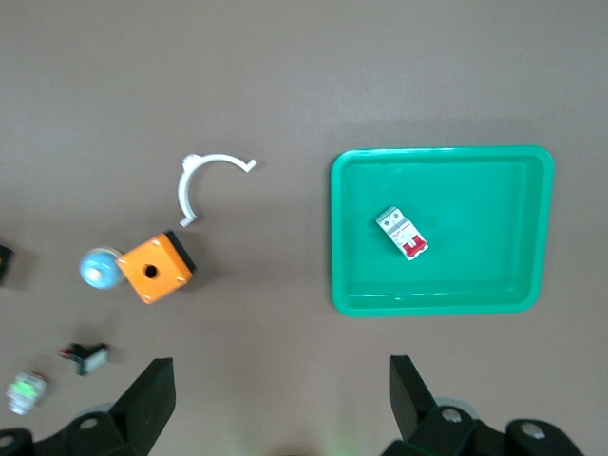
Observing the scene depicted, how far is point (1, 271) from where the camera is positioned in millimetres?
585

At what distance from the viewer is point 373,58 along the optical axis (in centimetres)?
53.0

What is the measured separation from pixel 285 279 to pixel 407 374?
19.06 inches

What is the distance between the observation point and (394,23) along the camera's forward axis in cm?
52.0

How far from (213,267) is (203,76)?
0.966ft

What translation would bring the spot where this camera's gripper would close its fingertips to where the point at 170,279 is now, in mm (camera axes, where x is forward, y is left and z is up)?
(378, 190, -14)

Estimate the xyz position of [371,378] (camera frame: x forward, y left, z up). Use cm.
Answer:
(64.8, -11.6, -26.4)

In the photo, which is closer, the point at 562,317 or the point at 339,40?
the point at 339,40

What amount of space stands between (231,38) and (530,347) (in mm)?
699

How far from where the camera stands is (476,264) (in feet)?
1.96

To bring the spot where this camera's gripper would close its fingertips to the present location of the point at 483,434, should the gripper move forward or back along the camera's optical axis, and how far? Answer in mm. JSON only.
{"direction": "back", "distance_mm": 62}

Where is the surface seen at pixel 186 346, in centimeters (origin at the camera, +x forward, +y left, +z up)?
(63.5, 20.8, -20.3)

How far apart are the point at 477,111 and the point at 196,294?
1.736ft

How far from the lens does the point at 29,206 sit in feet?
1.91

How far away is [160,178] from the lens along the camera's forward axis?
0.57 meters

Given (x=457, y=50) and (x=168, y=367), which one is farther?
(x=457, y=50)

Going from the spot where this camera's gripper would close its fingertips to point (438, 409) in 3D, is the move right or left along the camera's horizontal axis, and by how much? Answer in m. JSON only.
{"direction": "right", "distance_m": 0.050}

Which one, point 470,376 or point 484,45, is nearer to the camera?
point 484,45

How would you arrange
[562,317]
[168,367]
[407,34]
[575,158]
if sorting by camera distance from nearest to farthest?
[168,367] → [407,34] → [575,158] → [562,317]

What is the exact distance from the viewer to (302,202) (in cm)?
57.8

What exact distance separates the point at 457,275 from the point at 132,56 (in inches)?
23.71

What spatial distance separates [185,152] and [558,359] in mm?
720

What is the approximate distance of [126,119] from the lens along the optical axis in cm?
55.1

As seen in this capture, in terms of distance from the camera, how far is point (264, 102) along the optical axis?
545mm

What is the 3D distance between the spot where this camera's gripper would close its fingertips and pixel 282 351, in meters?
0.50

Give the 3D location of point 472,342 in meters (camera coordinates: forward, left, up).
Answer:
(0.631, -0.287, -0.195)

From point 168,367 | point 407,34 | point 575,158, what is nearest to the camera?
point 168,367
